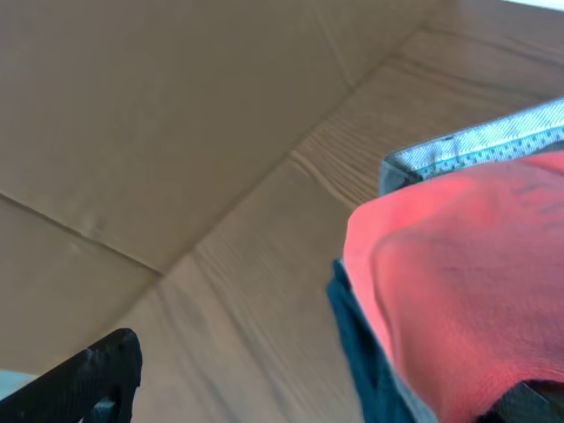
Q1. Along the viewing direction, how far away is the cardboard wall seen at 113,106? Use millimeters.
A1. Roughly 386 mm.

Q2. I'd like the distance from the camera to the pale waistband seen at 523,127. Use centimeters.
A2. About 29.4 cm from the camera.

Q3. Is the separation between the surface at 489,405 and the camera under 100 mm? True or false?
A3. true

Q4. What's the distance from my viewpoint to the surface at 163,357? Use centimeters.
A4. It's 47.2 cm away.

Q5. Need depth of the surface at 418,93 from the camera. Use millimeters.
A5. The depth is 487 mm.

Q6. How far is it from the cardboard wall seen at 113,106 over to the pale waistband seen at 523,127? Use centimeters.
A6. Estimated: 37.3 cm.

